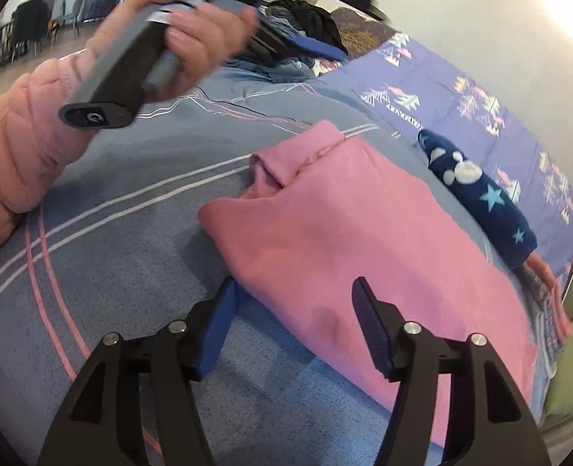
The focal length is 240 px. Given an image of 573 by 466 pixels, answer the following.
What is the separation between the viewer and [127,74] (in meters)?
0.076

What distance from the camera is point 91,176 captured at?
134 millimetres

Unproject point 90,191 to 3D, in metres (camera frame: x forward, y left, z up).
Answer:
(0.125, 0.139, 0.026)

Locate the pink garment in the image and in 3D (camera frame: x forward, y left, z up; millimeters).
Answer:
(333, 222), at (156, -31, 7)

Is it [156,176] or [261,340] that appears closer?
[261,340]

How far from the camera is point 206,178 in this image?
0.560 ft

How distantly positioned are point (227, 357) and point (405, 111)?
0.967m

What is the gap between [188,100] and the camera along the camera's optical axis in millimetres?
391

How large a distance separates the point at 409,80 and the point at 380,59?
7.73 inches

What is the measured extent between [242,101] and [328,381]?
56.3 centimetres

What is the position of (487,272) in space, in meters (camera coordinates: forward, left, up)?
(0.233, -0.266, -0.057)

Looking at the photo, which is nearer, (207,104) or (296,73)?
(207,104)

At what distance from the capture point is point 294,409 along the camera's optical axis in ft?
0.302

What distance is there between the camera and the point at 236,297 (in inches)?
4.49

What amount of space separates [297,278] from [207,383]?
7.1cm

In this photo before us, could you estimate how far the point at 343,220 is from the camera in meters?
0.159

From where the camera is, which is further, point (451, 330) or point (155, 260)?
point (451, 330)

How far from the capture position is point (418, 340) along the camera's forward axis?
0.065 metres

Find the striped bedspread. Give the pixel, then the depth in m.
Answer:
(118, 214), 0.123 m
